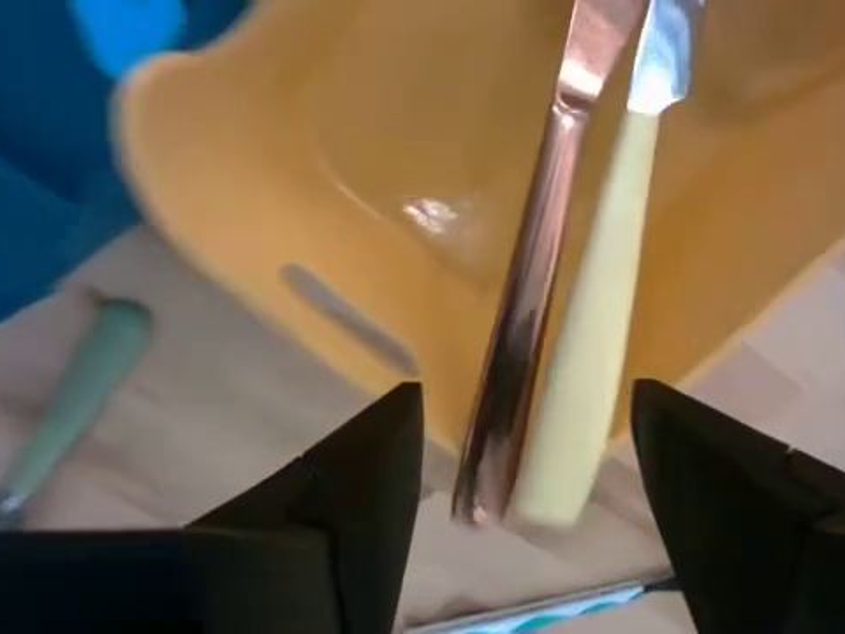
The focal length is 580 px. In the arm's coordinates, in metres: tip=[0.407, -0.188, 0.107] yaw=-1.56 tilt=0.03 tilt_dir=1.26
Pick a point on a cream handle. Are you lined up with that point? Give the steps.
Cream handle: pixel (571, 425)
Going straight down, the gripper lands at: (529, 327)
Error right in the image ≈ 0.010 m
Error up in the image ≈ -0.020 m
Image right, in the arm's axes = (cos(yaw), sin(yaw)) = (cos(-1.56), sin(-1.56)) = (0.011, -1.000)
Image up, in the arm's axes = (-sin(yaw), cos(yaw)) = (1.000, 0.011)
Move = error right * image right + error up * image up = 0.010 * (0.011, -1.000) + (-0.020) * (1.000, 0.011) = (-0.020, -0.010) m
Goal = tip + move = (0.407, -0.188) + (-0.020, -0.010) = (0.387, -0.198) m
Distance to move = sqrt((-0.020)^2 + (-0.010)^2) = 0.022 m
Lined up (within 0.02 m)? 0.022 >= 0.02, so no
